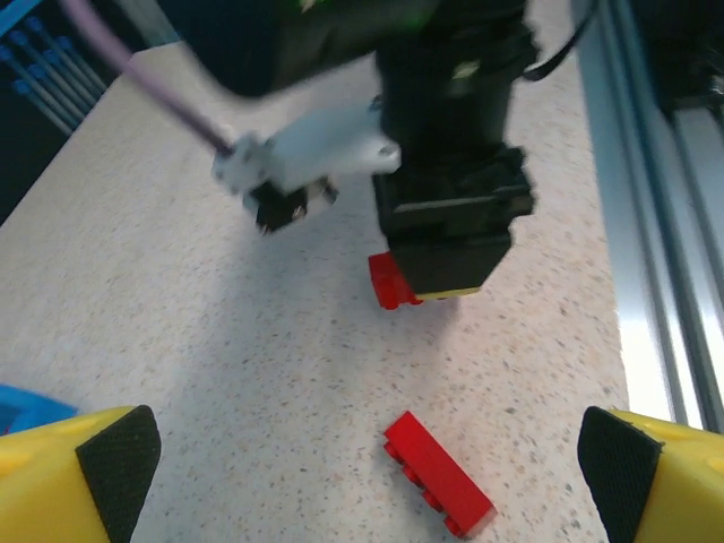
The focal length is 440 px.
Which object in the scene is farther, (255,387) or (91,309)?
(91,309)

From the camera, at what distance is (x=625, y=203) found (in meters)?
0.314

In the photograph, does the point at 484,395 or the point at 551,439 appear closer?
the point at 551,439

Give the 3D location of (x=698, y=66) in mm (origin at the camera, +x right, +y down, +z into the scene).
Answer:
(268, -163, 347)

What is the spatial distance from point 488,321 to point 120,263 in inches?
14.72

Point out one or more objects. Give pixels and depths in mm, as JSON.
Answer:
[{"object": "loose red lego", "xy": [440, 473], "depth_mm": 221}]

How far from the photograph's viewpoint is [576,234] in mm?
308

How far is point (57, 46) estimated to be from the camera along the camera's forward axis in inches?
25.94

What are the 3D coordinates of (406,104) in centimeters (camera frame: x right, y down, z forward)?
(1.7, -6.4, 17.0)

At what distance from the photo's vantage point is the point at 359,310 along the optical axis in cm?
32.9

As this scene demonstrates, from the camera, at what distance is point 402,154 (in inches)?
7.35

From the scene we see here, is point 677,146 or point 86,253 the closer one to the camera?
point 677,146

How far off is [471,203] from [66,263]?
1.592 feet

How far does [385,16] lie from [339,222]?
0.911 feet

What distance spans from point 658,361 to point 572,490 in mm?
89

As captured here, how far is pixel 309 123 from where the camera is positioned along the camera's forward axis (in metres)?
0.206

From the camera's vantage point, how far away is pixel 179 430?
318 mm

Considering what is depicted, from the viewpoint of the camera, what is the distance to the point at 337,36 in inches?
4.13
